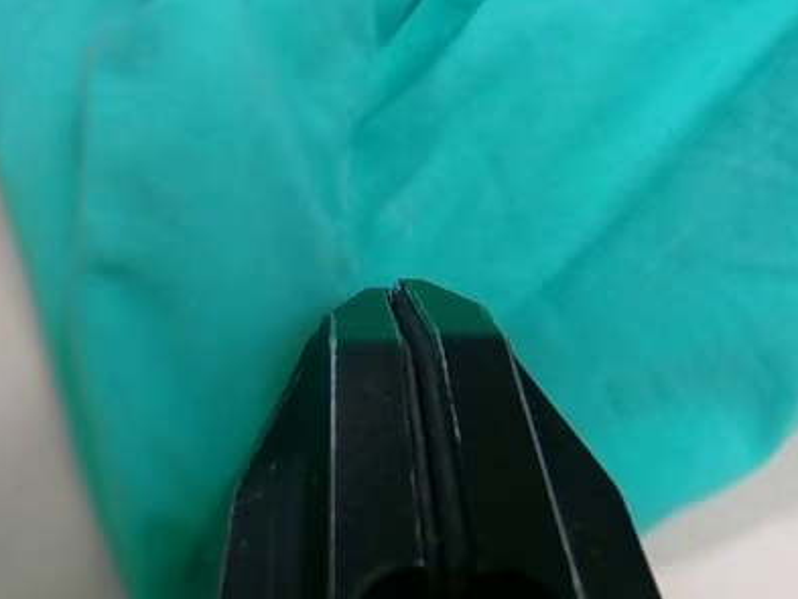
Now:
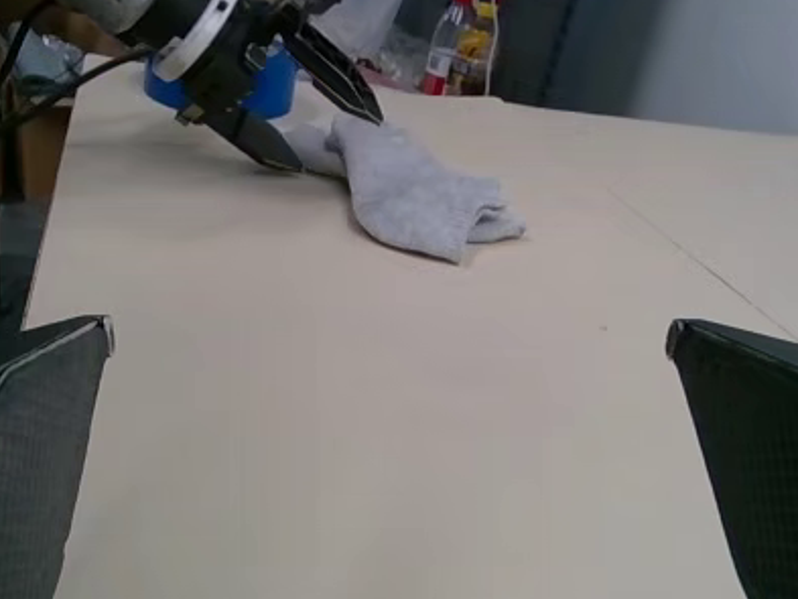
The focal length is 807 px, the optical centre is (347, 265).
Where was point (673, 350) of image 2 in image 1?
on the gripper
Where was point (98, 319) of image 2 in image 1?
on the gripper
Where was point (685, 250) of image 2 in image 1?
out of view
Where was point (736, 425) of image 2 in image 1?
on the gripper
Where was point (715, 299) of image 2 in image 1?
out of view
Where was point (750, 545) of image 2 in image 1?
on the gripper
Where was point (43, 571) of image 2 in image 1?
on the gripper
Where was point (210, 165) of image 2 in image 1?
out of view
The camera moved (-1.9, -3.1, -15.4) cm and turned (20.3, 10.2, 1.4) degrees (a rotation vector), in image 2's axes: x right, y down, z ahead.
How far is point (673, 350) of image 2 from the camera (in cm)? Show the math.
Match in image 1: it moves with the camera, so can't triangulate
Estimated depth ≈ 10.7 cm
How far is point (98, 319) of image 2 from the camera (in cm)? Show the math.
Match in image 1: it moves with the camera, so can't triangulate
Estimated depth ≈ 10.2 cm
